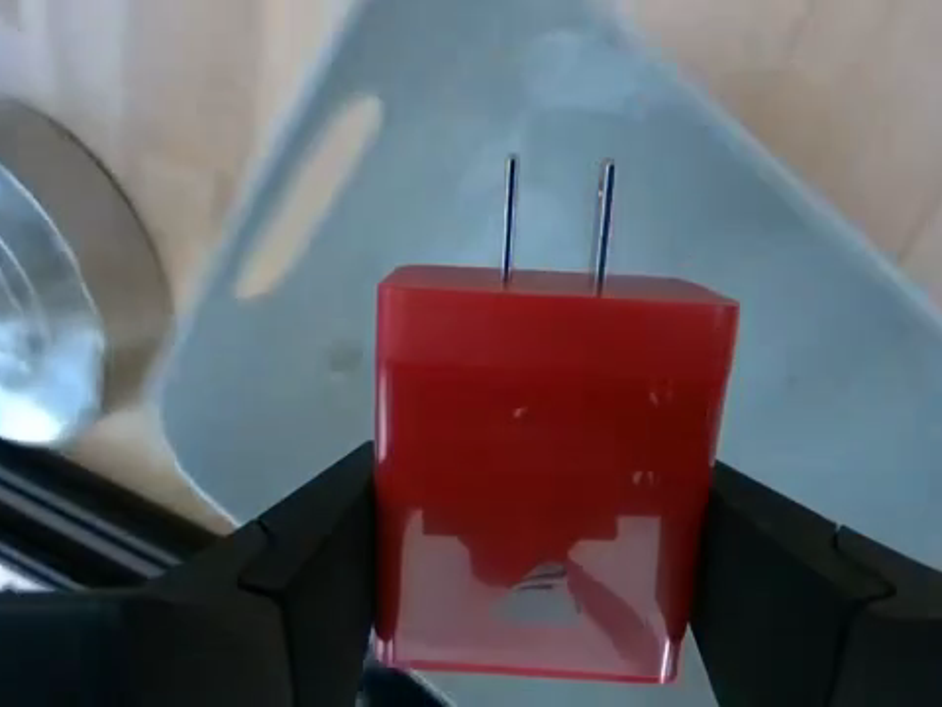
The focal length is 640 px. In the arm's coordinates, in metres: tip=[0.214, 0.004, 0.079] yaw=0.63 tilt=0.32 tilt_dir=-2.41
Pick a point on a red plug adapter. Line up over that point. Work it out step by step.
Red plug adapter: pixel (546, 472)
Going straight down, the gripper lands at: (522, 470)
Error right in the image: about 0.008 m
Error up in the image: about 0.014 m
Image right, in the arm's axes = (cos(yaw), sin(yaw)) = (cos(0.63), sin(0.63)) = (0.808, 0.589)
Image up, in the arm's axes = (-sin(yaw), cos(yaw)) = (-0.589, 0.808)
Move = error right * image right + error up * image up = 0.008 * (0.808, 0.589) + 0.014 * (-0.589, 0.808) = (-0.002, 0.016) m
Goal = tip + move = (0.214, 0.004) + (-0.002, 0.016) = (0.212, 0.020) m
Distance to move = sqrt((-0.002)^2 + 0.016^2) = 0.016 m
Lined up already (within 0.02 m)? 0.016 < 0.02, so yes
